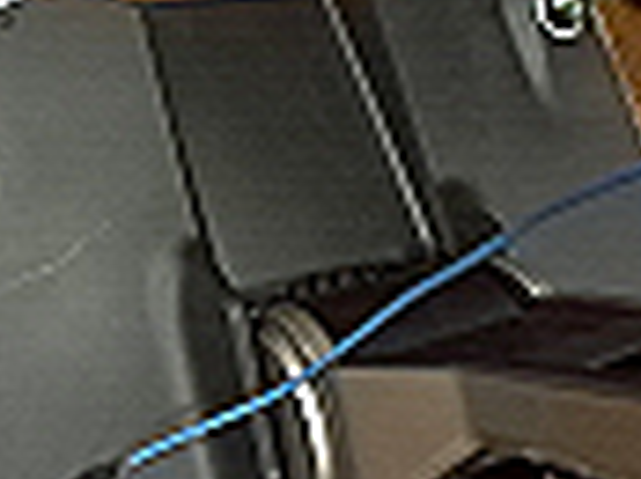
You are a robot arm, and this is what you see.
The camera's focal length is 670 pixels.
Quick one: depth of the surface at (401,372)?
325mm.
Which is closer to where the photo was taken from, the surface at (629,33) or the surface at (128,136)?
The surface at (128,136).
Where along the depth axis is the surface at (475,423), counting from the camera?
300mm.
